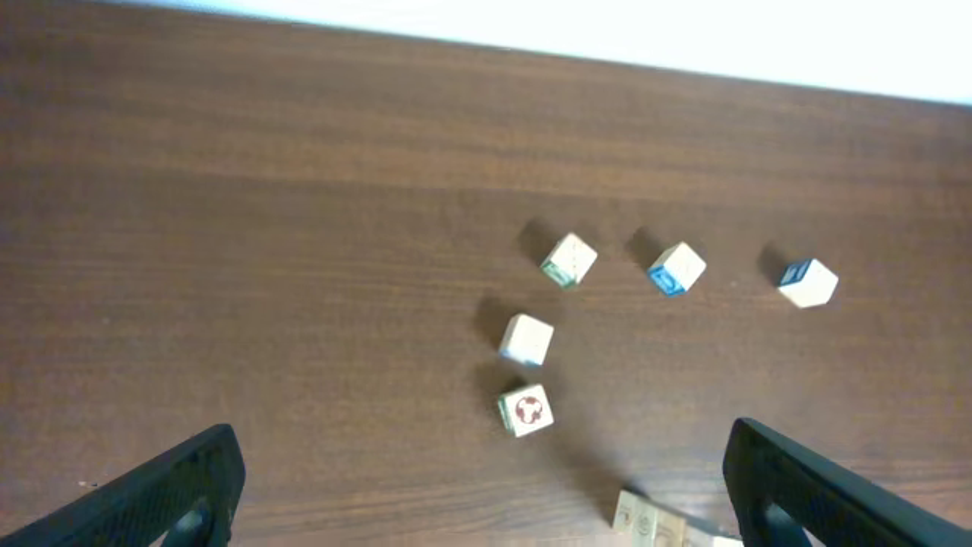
- How far across, left or right, is the red-marked block at pixel 527,409 from the jaws, in mm? Positive means left.
= -31
- How far in the gripper's pointing direction does the red-marked block at pixel 527,409 lie beyond the fingertips, in mm?
= 215
